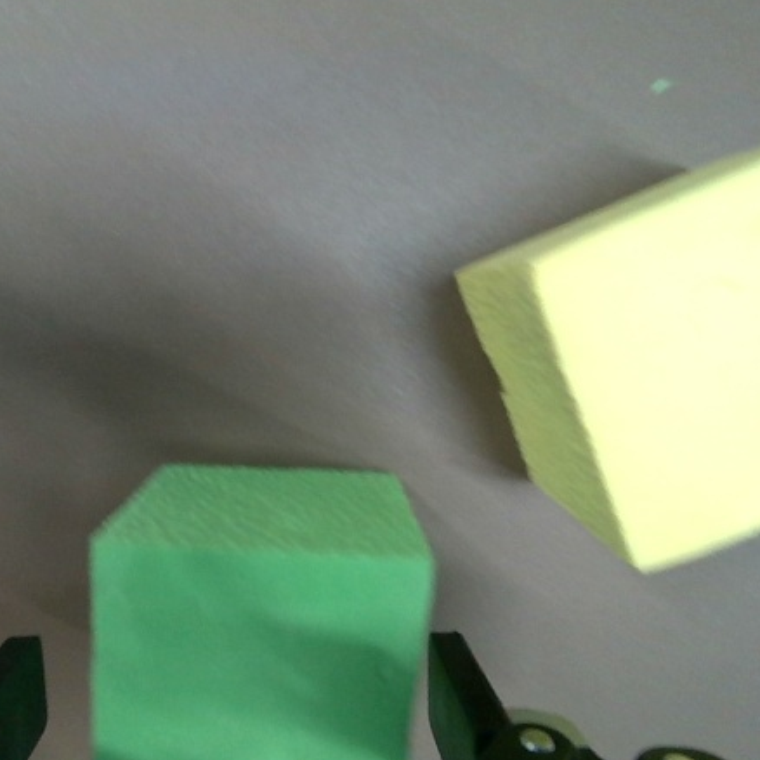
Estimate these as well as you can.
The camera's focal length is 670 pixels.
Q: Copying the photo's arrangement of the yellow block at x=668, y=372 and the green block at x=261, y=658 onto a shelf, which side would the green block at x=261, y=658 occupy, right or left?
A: left
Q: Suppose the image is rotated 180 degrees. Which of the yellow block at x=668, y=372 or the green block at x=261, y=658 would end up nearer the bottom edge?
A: the yellow block
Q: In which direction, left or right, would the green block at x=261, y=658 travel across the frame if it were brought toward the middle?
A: right
